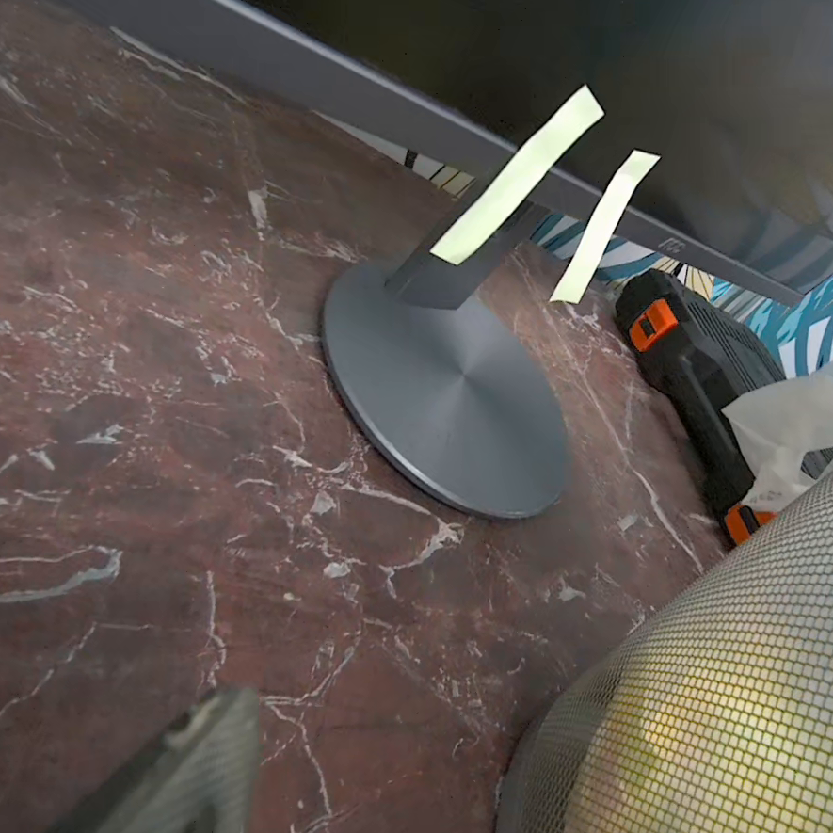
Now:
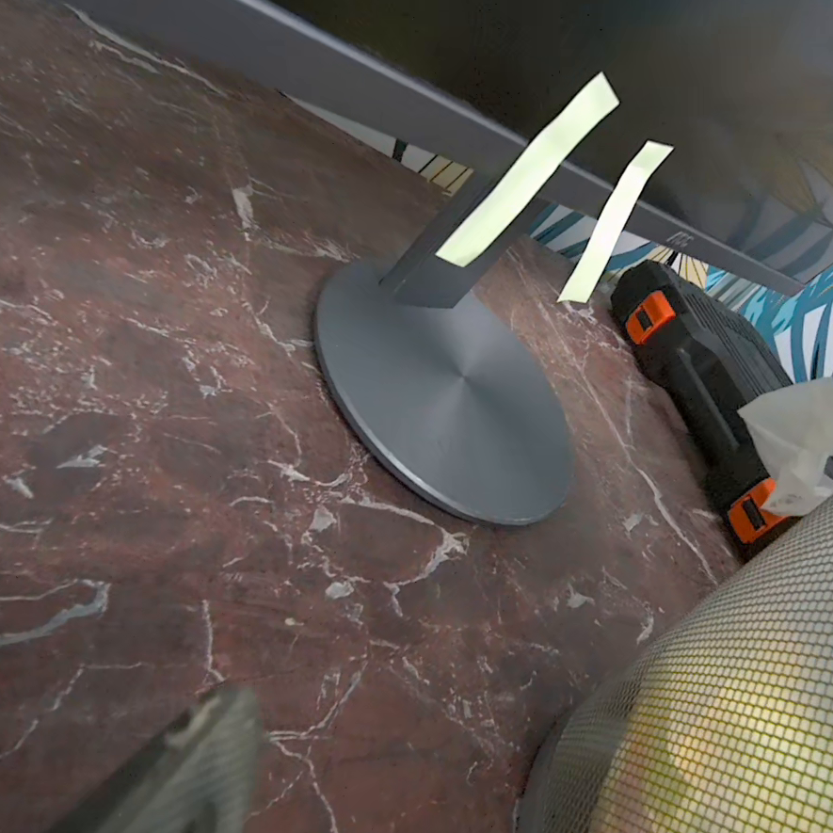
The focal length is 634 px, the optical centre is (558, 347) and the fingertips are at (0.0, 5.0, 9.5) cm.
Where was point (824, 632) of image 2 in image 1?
[788, 613]
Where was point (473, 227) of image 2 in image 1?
[464, 228]
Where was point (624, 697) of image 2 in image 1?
[606, 686]
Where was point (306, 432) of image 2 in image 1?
[310, 421]
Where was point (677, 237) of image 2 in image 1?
[668, 244]
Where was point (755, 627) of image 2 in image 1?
[729, 611]
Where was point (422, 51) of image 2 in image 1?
[418, 62]
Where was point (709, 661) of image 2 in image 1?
[685, 643]
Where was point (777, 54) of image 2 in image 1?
[781, 69]
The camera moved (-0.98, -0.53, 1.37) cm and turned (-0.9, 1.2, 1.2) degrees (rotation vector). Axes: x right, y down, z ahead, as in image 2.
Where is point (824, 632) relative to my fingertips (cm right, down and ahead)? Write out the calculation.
Match in image 1: (788, 613)
Lens distortion: small
With the camera's turn undone = (788, 613) rotated by (0.9, -1.2, -1.2) degrees = (777, 595)
Disparity in x = 777 - 824 = -47 px
Pixels from centre = 777 - 558 = 219 px
Depth = (focal length * move right - pixels from centre * move ahead) / disparity = (634 * (-0.98) - 219 * 1.37) / (-47) = (-621.32 - 300.03) / (-47) = -921.35 / (-47) = 19.6 cm
Right of the camera ~ 8.3 cm
Down from the camera ~ 8.3 cm
From the fingertips = (right, down, depth) - fingertips = (8.3, 8.3, 19.6) - (0.0, 5.0, 9.5) = (8.3, 3.3, 10.1) cm
Would the fingertips close on that exact spot? no
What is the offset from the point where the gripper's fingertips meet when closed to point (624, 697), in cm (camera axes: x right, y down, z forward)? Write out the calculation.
Match in image 1: (606, 686)
Lens distortion: small
With the camera's turn undone = (606, 686) rotated by (0.9, -1.2, -1.2) degrees = (599, 672)
Disparity in x = 599 - 624 = -25 px
Pixels from centre = 599 - 558 = 41 px
Depth = (focal length * move right - pixels from centre * move ahead) / disparity = (634 * (-0.98) - 41 * 1.37) / (-25) = (-621.32 - 56.17) / (-25) = -677.49 / (-25) = 27.1 cm
Right of the camera ~ 2.8 cm
Down from the camera ~ 14.1 cm
From the fingertips = (right, down, depth) - fingertips = (2.8, 14.1, 27.1) - (0.0, 5.0, 9.5) = (2.8, 9.1, 17.6) cm
Would the fingertips close on that exact spot? no
